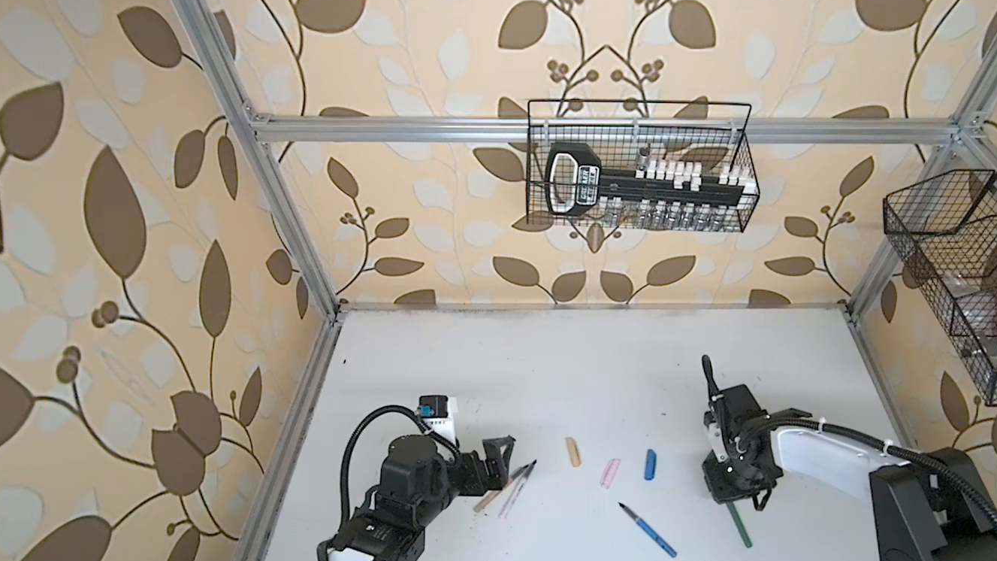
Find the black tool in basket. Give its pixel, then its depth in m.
(577, 179), 0.845 m
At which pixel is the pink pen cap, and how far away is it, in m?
(611, 469), 0.966 m
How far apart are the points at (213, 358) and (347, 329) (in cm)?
35.1
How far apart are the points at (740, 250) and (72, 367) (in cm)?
108.5
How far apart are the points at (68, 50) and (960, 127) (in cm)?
124.2
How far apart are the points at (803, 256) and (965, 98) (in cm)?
36.3
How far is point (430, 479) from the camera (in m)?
0.652
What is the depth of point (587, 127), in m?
0.908
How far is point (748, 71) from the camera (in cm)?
87.5
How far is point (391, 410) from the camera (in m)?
0.740
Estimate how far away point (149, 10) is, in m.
0.747
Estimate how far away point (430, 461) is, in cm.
63.8
